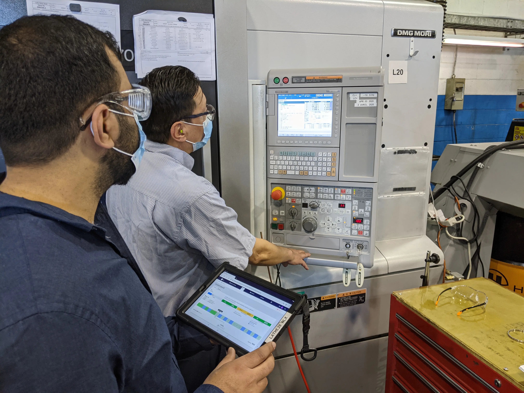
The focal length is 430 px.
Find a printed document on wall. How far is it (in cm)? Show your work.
Pixel: (174, 42)
Edge pixels: (133, 34), (214, 48)
Apparent size = sqrt((214 - 133)**2 + (48 - 34)**2) = 82 px
Actual size ~ 25.5 cm
Distance from the camera = focal length * actual size / apparent size = 430 * 25.5 / 82 = 133.7 cm
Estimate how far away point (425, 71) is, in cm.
156.0
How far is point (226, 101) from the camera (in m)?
1.390
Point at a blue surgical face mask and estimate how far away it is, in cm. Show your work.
Pixel: (142, 140)
Edge pixels: (111, 109), (141, 159)
Apparent size = sqrt((141 - 111)**2 + (159 - 109)**2) = 58 px
Actual size ~ 12.7 cm
Distance from the camera = focal length * actual size / apparent size = 430 * 12.7 / 58 = 94.2 cm
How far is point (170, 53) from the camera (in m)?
1.338
